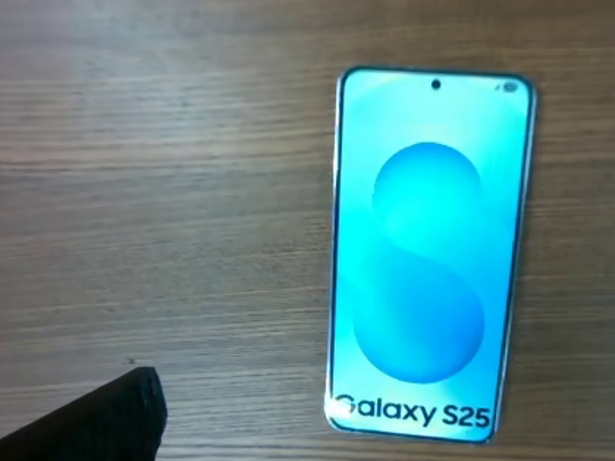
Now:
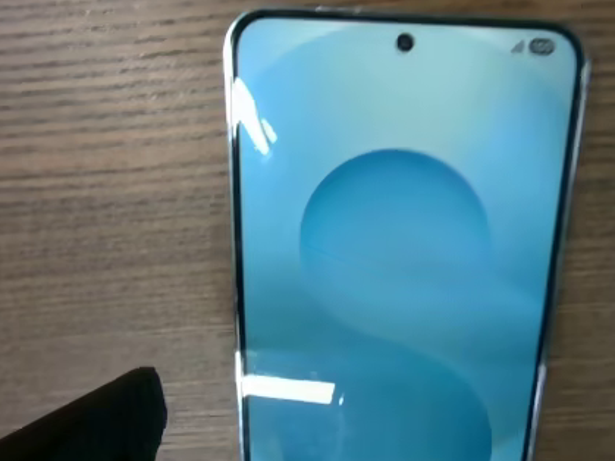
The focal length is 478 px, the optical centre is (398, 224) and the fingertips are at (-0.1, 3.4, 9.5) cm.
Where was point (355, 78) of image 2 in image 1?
[409, 103]
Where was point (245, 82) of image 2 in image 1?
[348, 106]
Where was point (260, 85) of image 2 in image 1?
[356, 107]
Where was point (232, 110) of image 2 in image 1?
[339, 121]
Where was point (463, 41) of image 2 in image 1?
[467, 84]
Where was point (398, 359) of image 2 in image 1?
[429, 270]
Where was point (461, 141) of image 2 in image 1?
[465, 139]
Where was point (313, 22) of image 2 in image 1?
[386, 73]
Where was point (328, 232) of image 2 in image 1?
[389, 190]
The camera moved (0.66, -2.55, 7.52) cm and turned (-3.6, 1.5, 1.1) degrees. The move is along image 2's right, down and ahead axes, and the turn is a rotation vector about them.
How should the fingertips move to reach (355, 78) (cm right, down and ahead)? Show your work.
Same point in image 1: (409, 103)
Lens distortion: small
Without the rotation = (409, 103) rotated by (3.6, -1.5, -1.1) degrees = (394, 70)
Parallax in x = 394 − 355 = 39 px
Pixels from centre = 394 − 398 = -4 px
Depth = (focal length × move right − pixels from centre × move ahead) / parallax = (478 × 0.66 − (-4) × 7.52) / 39 = (315.48 − (-30.08)) / 39 = 345.56 / 39 = 8.9 cm
Right of the camera = (x − centre x) × depth / focal length = (355 − 398) × 8.9 / 478 = -0.8 cm
Down from the camera = (y − centre y) × depth / focal length = (78 − 224) × 8.9 / 478 = -2.7 cm
From the fingertips = (right, down, depth) − fingertips = (-0.8, -2.7, 8.9) − (-0.1, 3.4, 9.5) = (-0.7, -6.1, -0.6) cm
Between the fingers? no
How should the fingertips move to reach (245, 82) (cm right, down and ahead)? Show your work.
Same point in image 1: (348, 106)
Lens distortion: small
Without the rotation = (348, 106) rotated by (3.6, -1.5, -1.1) degrees = (332, 74)
Parallax in x = 332 − 245 = 87 px
Pixels from centre = 332 − 398 = -66 px
Depth = (focal length × move right − pixels from centre × move ahead) / parallax = (478 × 0.66 − (-66) × 7.52) / 87 = (315.48 − (-496.32)) / 87 = 811.8 / 87 = 9.3 cm
Right of the camera = (x − centre x) × depth / focal length = (245 − 398) × 9.3 / 478 = -3.0 cm
Down from the camera = (y − centre y) × depth / focal length = (82 − 224) × 9.3 / 478 = -2.8 cm
From the fingertips = (right, down, depth) − fingertips = (-3.0, -2.8, 9.3) − (-0.1, 3.4, 9.5) = (-2.9, -6.2, -0.2) cm
Between the fingers? no
